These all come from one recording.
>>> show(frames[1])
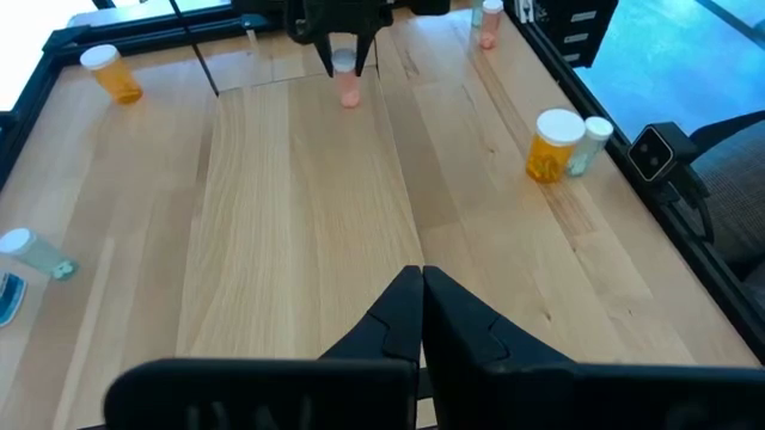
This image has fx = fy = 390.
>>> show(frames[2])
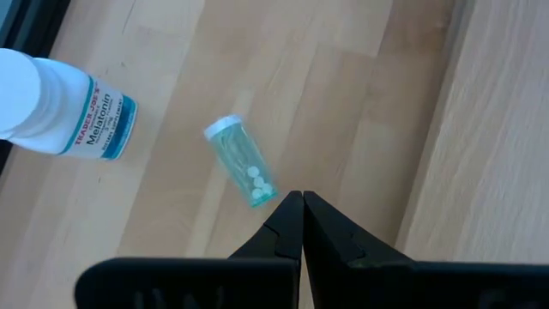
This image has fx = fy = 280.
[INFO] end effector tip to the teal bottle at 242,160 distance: 0.097 meters
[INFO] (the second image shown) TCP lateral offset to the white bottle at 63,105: left: 0.117 meters
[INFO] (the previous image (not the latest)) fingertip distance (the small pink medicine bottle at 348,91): 0.347 meters
